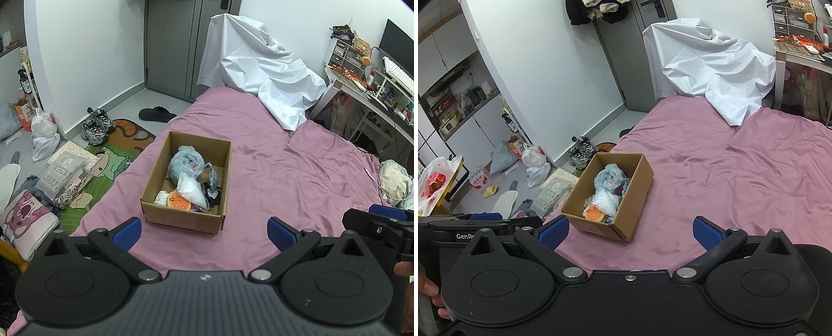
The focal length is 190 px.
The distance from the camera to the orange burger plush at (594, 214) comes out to 0.427 m.
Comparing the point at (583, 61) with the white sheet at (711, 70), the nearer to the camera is the white sheet at (711, 70).
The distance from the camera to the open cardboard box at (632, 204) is 0.405 m.
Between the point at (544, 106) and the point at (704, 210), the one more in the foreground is the point at (704, 210).
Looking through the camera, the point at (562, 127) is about 1.442 m away.
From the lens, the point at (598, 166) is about 0.527 m away.
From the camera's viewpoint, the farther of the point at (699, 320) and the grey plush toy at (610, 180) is the grey plush toy at (610, 180).
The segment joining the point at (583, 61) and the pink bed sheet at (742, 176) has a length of 1.457 m.
